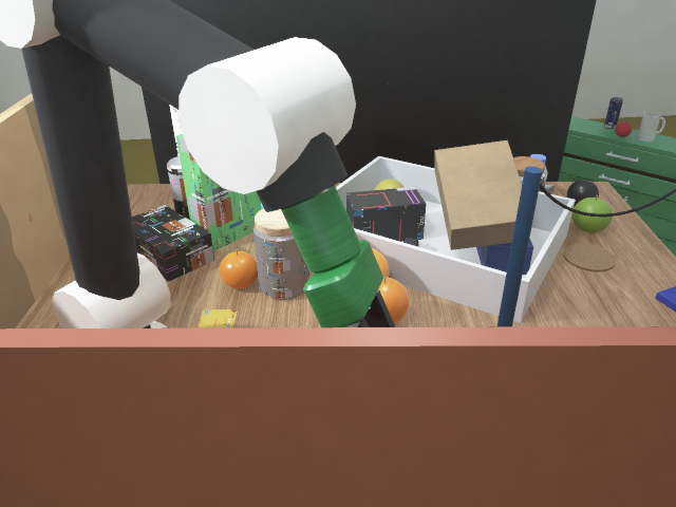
Question: Camera distance of the ball at 582,190? I need it in centimeters. No need to be exact. Just the number.
Answer: 113

Question: how far away is the surface at 24,319 from the camera in this shot
I need it in centimeters. No need to be exact. Just the number.
Answer: 88

Question: What is the depth value of the jar at 278,257? I need it in centimeters. No need to be exact. Just the number.
Answer: 87

Question: What's the distance from my viewpoint to the box at 388,212? I need it in centimeters. No need to be exact. Just the number.
Answer: 102

Question: What's the range from the camera to the surface at 111,54? I need it in centimeters. No need to be exact. Just the number.
Answer: 47

